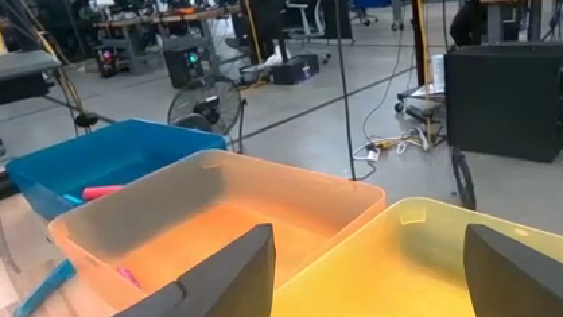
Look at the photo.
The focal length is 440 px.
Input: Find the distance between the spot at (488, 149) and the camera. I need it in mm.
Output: Roughly 2341 mm from the viewpoint.
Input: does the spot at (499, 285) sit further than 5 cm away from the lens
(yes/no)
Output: yes
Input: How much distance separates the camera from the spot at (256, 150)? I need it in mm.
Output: The depth is 3275 mm.
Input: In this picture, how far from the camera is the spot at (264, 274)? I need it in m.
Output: It's roughly 0.090 m from the lens.
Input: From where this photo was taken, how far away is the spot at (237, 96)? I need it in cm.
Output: Somewhere near 326.4 cm.
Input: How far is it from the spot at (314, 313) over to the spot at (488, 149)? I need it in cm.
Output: About 235.4 cm, straight-line.
